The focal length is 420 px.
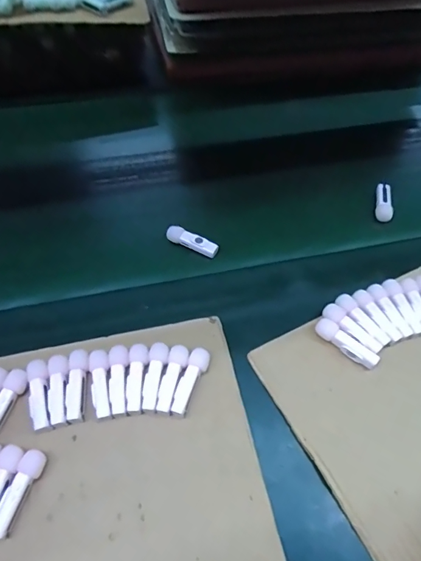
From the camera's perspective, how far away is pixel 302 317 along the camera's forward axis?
1.453 feet

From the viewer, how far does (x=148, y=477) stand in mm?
354

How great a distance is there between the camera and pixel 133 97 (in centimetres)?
69.5

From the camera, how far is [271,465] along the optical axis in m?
0.36

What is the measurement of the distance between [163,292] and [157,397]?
11.9 centimetres

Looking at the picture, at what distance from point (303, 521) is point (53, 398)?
23.5cm

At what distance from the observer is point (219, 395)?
1.283 feet

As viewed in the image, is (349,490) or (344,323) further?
(344,323)

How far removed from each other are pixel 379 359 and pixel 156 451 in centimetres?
22.3

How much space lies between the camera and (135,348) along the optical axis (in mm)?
401

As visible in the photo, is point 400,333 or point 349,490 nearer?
point 349,490

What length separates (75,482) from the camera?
0.35 m

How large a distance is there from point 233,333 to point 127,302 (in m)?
0.12

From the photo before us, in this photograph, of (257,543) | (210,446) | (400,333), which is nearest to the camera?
(257,543)

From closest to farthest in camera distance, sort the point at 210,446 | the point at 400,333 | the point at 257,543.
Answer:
1. the point at 257,543
2. the point at 210,446
3. the point at 400,333

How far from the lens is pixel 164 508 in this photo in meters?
0.34

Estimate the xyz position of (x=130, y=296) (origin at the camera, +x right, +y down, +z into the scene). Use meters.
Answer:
(-0.086, 0.017, 0.452)

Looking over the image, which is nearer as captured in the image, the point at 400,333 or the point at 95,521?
the point at 95,521

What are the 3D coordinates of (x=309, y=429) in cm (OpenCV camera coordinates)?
(8.9, 13.5, 37.9)

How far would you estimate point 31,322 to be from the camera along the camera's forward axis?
448 millimetres

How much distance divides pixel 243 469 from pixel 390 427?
0.458 ft

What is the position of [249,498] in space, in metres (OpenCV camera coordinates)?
(0.032, 0.179, 0.347)
